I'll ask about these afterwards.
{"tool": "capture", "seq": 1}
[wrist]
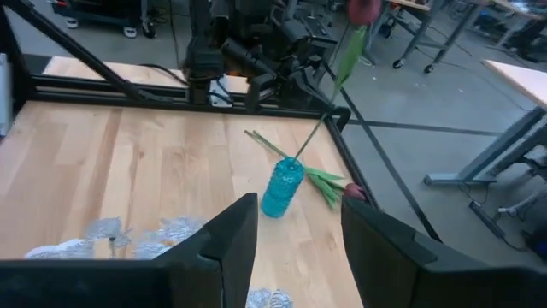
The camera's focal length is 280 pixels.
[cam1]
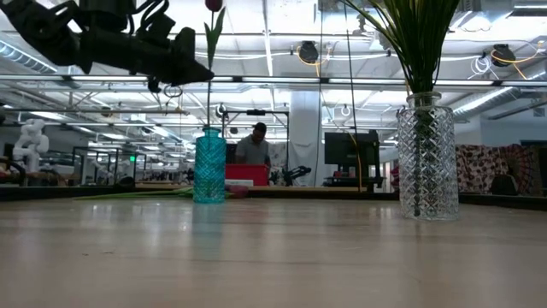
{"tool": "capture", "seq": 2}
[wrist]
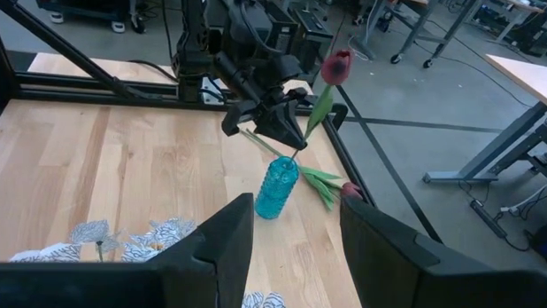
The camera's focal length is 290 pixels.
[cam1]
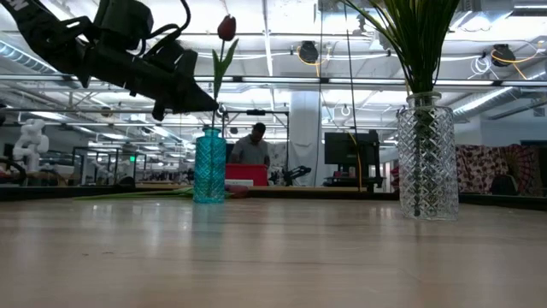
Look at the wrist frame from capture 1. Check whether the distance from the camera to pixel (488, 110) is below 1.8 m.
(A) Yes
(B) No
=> (B) No
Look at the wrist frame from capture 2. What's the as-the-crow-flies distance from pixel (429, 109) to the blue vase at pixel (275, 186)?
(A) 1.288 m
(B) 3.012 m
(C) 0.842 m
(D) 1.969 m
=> (B) 3.012 m
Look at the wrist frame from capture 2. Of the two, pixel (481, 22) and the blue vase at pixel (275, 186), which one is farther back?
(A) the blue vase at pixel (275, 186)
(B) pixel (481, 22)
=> (B) pixel (481, 22)
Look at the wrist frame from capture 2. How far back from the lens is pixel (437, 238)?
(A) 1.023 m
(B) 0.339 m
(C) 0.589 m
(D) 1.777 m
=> (D) 1.777 m
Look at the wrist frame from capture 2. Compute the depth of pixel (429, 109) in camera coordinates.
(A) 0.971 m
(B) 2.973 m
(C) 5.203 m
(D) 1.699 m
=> (B) 2.973 m
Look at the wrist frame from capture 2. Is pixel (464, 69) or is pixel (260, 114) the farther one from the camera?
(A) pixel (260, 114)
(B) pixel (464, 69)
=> (B) pixel (464, 69)
